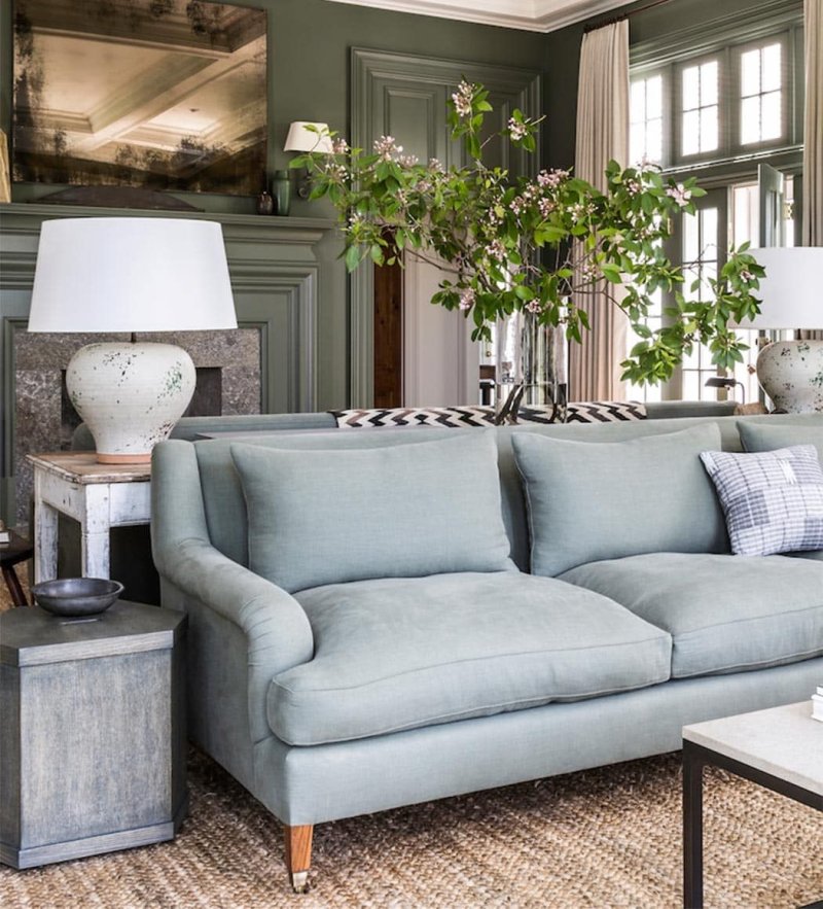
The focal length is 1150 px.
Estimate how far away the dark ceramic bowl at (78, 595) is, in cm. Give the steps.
Edge pixels: (32, 595), (123, 589)
True size ≈ 18.2 cm
Size in pixels = √((123 − 32)² + (595 − 589)²) = 91 px
Depth = focal length × true size / size in pixels = 1150 × 18.2 / 91 = 230.0 cm
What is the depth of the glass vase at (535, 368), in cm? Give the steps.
Edge pixels: (515, 313), (515, 424)
True size ≈ 32.4 cm
Size in pixels = 424 − 313 = 111 px
Depth = focal length × true size / size in pixels = 1150 × 32.4 / 111 = 335.7 cm
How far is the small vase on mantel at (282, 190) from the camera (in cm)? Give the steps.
Edge pixels: (281, 170), (281, 215)
True size ≈ 26.7 cm
Size in pixels = 215 − 170 = 45 px
Depth = focal length × true size / size in pixels = 1150 × 26.7 / 45 = 682.3 cm
